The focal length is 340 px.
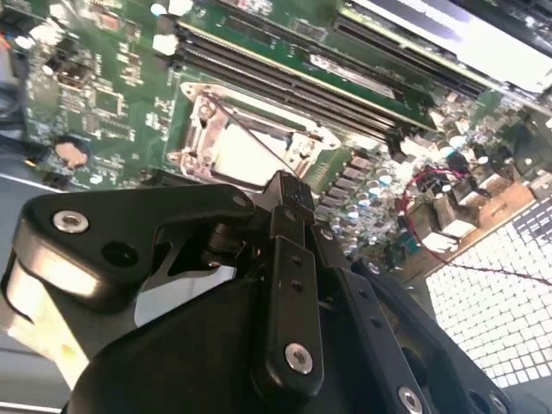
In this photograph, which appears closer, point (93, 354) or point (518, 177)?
point (93, 354)

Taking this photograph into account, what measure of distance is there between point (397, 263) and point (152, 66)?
232 mm

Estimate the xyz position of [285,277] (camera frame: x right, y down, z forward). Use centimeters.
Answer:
(0.3, 1.7, 8.3)

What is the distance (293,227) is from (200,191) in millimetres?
32

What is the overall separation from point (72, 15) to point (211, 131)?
91 millimetres

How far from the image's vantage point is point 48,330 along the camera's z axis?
0.068 m

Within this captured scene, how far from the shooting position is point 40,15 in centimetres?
17.2

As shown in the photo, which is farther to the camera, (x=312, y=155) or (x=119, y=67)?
(x=312, y=155)

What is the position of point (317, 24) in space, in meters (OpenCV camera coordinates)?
(0.021, -0.090, 0.168)

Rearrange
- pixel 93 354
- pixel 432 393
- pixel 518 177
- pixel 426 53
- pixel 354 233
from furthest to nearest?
pixel 354 233, pixel 518 177, pixel 426 53, pixel 432 393, pixel 93 354

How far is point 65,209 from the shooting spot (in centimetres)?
7.2

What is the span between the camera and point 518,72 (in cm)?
11.1

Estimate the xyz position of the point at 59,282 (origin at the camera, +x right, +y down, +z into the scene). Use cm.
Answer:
(-4.2, 1.5, 6.5)

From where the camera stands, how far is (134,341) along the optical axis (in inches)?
2.32

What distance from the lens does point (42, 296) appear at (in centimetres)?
6.6

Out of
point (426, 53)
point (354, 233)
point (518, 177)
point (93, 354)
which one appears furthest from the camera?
point (354, 233)

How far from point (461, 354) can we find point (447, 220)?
0.546 feet

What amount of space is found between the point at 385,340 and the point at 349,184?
0.170 m

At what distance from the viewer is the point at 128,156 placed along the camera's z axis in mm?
239

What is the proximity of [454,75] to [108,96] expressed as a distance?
19.5 centimetres

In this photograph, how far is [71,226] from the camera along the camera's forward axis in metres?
0.069

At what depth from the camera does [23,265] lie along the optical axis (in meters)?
0.067

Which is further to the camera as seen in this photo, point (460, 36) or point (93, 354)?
point (460, 36)
